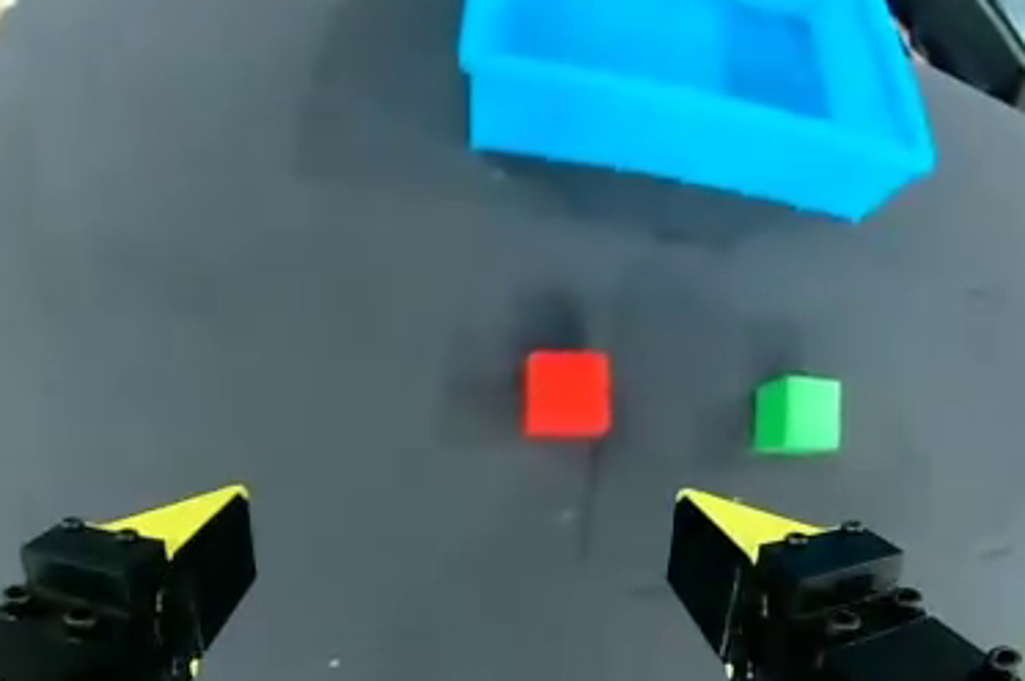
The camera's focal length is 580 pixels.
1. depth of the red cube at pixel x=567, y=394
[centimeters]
21.4
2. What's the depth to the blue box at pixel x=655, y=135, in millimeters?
243
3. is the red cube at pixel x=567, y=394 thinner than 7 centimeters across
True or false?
True.
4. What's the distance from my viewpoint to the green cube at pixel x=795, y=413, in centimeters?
21.0
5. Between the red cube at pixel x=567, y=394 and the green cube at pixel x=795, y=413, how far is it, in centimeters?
10.1
